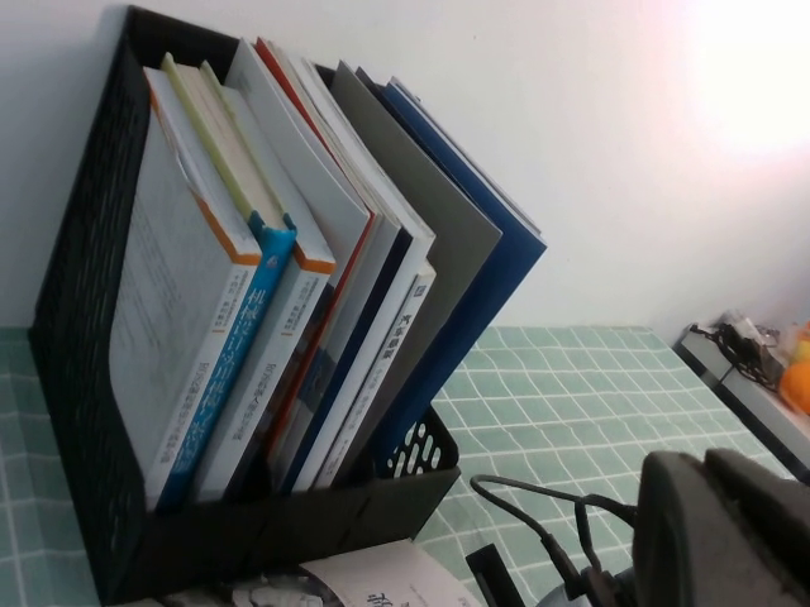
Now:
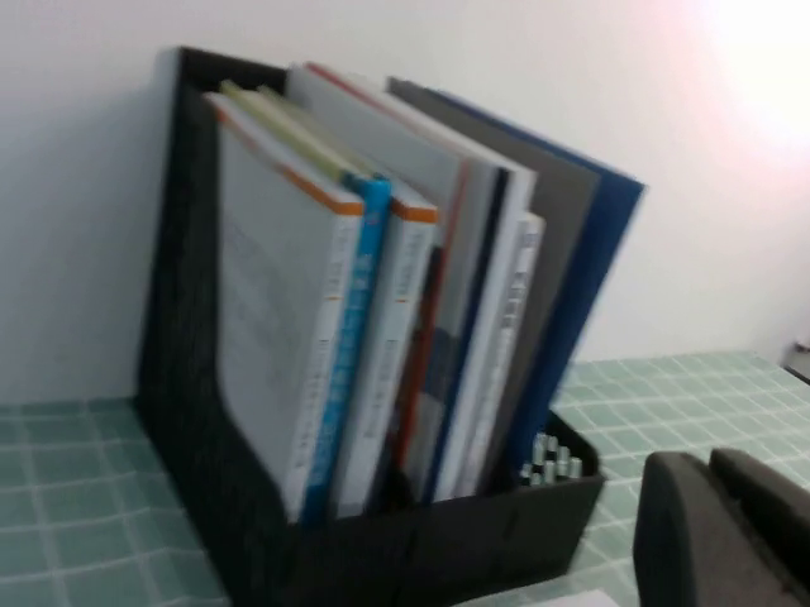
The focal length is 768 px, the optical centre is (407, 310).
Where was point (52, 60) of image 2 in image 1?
out of view
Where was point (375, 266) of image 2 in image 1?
[267, 300]
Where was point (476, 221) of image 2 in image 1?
[367, 271]
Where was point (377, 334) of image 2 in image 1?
[259, 358]
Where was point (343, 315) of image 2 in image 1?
[227, 340]
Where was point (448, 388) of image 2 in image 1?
[321, 404]
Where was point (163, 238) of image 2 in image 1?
[76, 188]
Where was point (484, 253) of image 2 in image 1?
[371, 299]
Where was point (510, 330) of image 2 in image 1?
[390, 360]
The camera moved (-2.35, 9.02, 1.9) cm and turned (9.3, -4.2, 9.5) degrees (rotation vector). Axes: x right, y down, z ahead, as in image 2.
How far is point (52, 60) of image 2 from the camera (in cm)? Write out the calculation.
Match in image 1: out of view, so can't triangulate
Depth by eye ≈ 46.7 cm
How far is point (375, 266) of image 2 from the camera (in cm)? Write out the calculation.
Match in image 1: (267, 300)
Lens distortion: small
Corrected for the turn = (267, 300) rotated by (-9.3, 4.2, -9.5) degrees = (334, 443)
Parallax in y = 443 − 266 = 177 px
Pixels from centre = 443 − 310 = 133 px
Depth = (focal length × move down − pixels from centre × move ahead) / parallax = (768 × 9.02 − 133 × 1.9) / 177 = (6927.36 − 252.7) / 177 = 6674.66 / 177 = 37.7 cm
